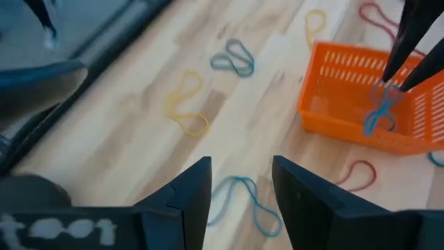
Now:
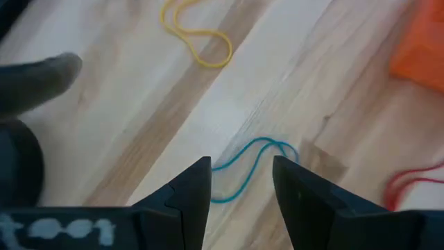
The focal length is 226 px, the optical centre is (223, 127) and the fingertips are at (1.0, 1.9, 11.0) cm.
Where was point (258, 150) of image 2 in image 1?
[231, 185]
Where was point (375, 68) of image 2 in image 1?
[295, 128]
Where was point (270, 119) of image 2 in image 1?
[236, 164]
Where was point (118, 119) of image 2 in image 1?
[133, 175]
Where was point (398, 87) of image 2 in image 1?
[311, 137]
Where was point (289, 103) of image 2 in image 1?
[247, 153]
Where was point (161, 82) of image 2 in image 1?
[163, 148]
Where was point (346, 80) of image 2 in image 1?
[279, 136]
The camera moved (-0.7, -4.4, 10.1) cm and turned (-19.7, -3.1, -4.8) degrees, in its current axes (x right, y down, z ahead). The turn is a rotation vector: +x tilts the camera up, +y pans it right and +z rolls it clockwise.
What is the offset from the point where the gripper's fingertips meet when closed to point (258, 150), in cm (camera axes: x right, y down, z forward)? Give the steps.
Match in image 1: (231, 185)
Lens distortion: small
Without the rotation = (231, 185) rotated by (19.7, 3.1, 4.8) degrees = (241, 107)
Disparity in y = 107 - 150 = -43 px
Pixels from centre = 107 - 127 = -20 px
Depth = (focal length * move down - pixels from centre * move ahead) / disparity = (226 * (-4.4) - (-20) * 10.1) / (-43) = (-994.4 - (-202)) / (-43) = -792.4 / (-43) = 18.4 cm
Right of the camera = (x - centre x) * depth / focal length = (258 - 223) * 18.4 / 226 = 2.8 cm
Down from the camera = (y - centre y) * depth / focal length = (150 - 127) * 18.4 / 226 = 1.9 cm
Offset = (right, down, depth) - fingertips = (2.8, 1.9, 18.4) - (1.0, 1.9, 11.0) = (1.8, 0.0, 7.4) cm
Between the fingers? no
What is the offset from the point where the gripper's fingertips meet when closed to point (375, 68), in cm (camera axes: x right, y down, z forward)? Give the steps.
Match in image 1: (295, 128)
Lens distortion: small
Without the rotation = (295, 128) rotated by (19.7, 3.1, 4.8) degrees = (316, 54)
Disparity in x = 316 - 375 = -59 px
Pixels from centre = 316 - 223 = 93 px
Depth = (focal length * move right - pixels from centre * move ahead) / disparity = (226 * (-0.7) - 93 * 10.1) / (-59) = (-158.2 - 939.3) / (-59) = -1097.5 / (-59) = 18.6 cm
Right of the camera: about 12.7 cm
Down from the camera: about -4.9 cm
Offset = (right, down, depth) - fingertips = (12.7, -4.9, 18.6) - (1.0, 1.9, 11.0) = (11.7, -6.8, 7.6) cm
Between the fingers? no
